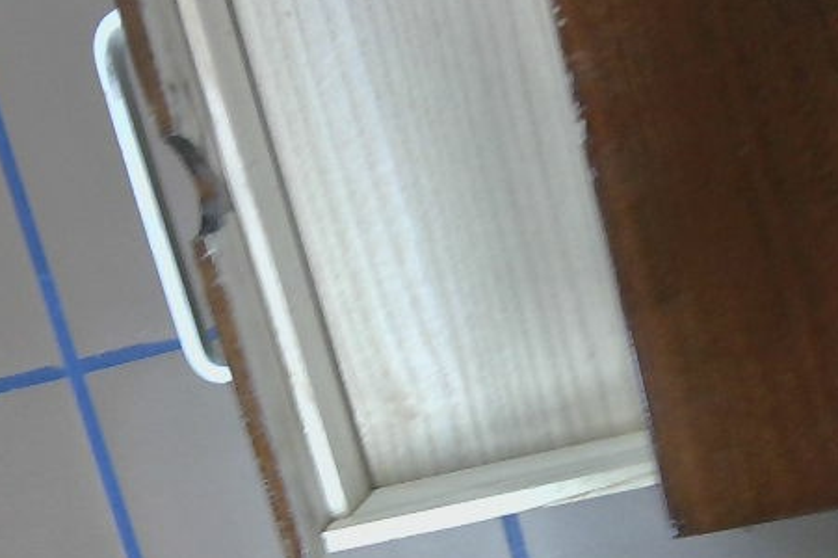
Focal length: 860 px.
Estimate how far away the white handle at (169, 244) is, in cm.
36.6
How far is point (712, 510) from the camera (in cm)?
30.9
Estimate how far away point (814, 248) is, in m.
0.294
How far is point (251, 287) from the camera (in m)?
0.356
